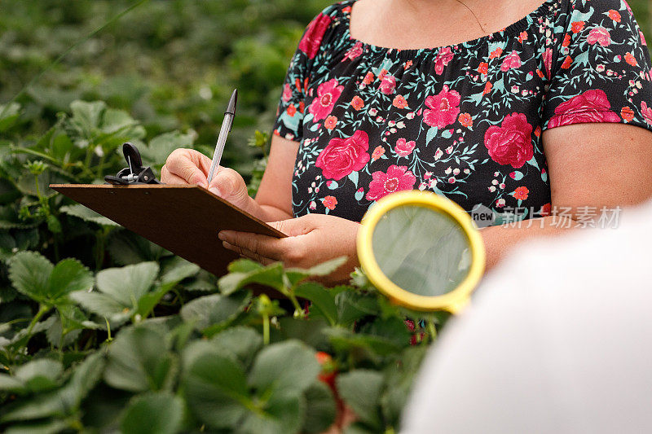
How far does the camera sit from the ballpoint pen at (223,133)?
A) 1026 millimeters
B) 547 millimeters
A
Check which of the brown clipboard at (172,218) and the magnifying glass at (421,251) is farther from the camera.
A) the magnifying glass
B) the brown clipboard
B
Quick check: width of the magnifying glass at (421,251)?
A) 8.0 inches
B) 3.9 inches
B
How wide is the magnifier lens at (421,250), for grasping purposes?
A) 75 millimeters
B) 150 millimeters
A
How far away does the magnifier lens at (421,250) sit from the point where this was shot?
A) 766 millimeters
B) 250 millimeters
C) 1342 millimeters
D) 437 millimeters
A
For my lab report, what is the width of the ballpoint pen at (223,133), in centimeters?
1.1 centimeters
